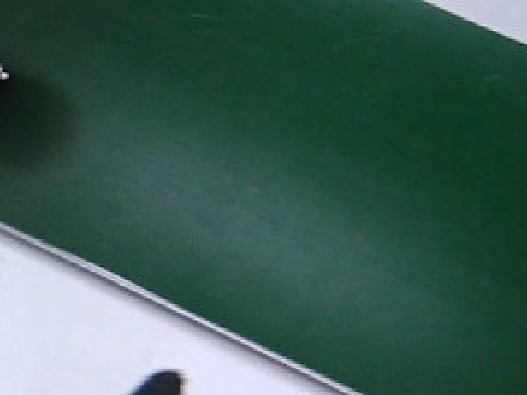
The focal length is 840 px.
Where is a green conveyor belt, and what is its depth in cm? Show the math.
Pixel: (435, 211)
Edge pixels: (274, 350), (418, 2)
Apparent span = sqrt((418 - 274)^2 + (350 - 2)^2) = 377 px
Physical span ≈ 14.3 cm
Distance from the camera = focal length * physical span / apparent span = 840 * 14.3 / 377 = 31.9 cm
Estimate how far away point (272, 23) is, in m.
0.326
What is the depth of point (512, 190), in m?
0.308
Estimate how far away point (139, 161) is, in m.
0.312
